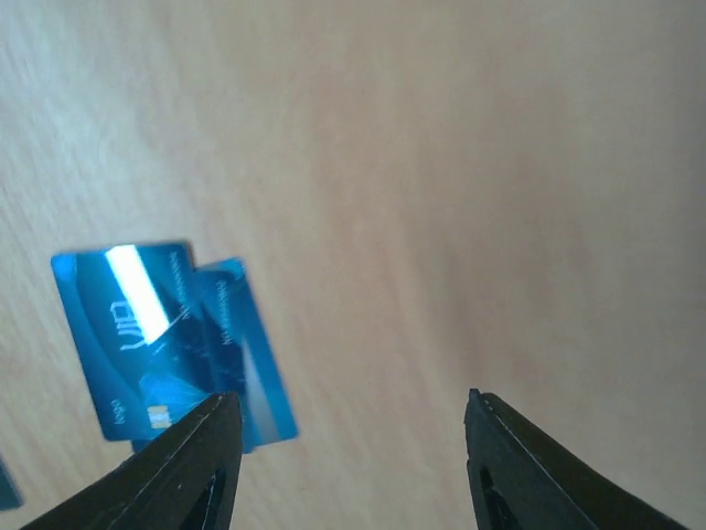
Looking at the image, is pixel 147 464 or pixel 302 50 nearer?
pixel 147 464

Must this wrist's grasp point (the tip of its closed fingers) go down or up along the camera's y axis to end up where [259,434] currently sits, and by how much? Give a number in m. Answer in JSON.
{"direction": "down", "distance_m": 0.041}

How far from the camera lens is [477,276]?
0.170m

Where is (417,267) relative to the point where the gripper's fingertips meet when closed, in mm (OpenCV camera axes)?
(26, -32, 73)

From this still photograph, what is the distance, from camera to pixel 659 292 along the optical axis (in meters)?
0.172

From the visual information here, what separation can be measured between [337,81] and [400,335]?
9.9 centimetres

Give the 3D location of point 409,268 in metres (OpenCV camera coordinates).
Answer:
(0.023, 0.003, 0.169)

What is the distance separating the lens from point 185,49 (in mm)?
146

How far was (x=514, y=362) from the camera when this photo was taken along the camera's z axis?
0.180 m

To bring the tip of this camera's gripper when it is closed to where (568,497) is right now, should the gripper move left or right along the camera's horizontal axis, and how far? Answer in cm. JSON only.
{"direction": "right", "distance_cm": 2.8}

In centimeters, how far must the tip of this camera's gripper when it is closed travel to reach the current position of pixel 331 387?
9.0

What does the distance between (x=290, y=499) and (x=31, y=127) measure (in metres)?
0.185

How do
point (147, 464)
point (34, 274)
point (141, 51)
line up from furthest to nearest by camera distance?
point (34, 274)
point (141, 51)
point (147, 464)

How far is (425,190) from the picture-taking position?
160mm

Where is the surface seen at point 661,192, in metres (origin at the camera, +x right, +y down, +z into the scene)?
(0.117, -0.026, 0.161)

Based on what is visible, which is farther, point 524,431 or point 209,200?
point 209,200

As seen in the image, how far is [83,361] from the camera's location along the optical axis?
0.580ft

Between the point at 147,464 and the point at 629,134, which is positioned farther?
the point at 629,134

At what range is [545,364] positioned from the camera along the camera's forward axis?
0.593ft

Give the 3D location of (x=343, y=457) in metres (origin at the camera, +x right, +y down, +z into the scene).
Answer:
(-0.003, 0.087, 0.192)

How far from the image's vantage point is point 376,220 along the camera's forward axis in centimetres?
16.3

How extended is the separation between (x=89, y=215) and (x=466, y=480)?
0.637 feet

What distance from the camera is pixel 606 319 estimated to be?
0.576ft

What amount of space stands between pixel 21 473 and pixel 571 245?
0.255 m

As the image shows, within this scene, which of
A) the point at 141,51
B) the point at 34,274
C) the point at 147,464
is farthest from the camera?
the point at 34,274

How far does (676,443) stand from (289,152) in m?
0.210

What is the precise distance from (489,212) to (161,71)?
0.127 meters
